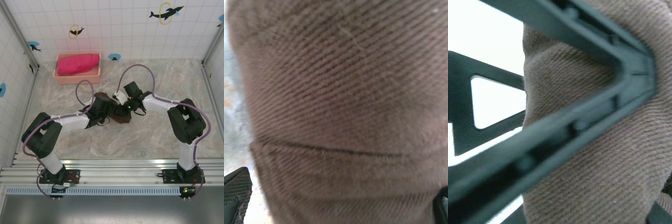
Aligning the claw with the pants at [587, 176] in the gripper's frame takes 0 cm left and 3 cm up.
